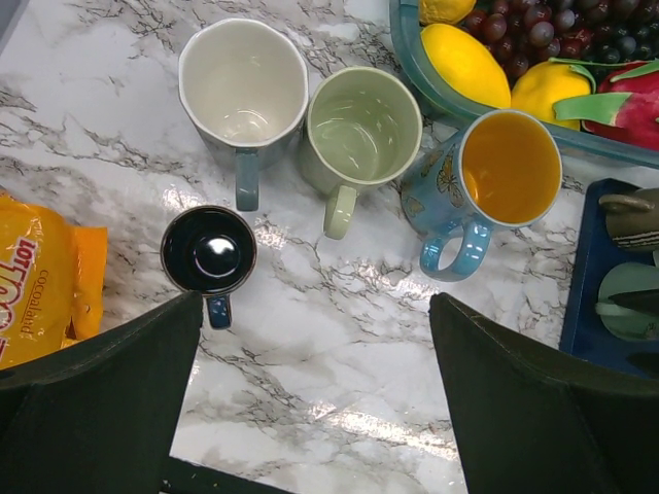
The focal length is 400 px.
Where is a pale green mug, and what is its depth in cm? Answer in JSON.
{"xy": [360, 141], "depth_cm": 37.9}
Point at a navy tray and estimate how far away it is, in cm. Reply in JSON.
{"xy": [587, 340], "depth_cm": 41.8}
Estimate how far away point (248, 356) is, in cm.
35.3
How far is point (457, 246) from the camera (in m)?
0.398
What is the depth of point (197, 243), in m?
0.337
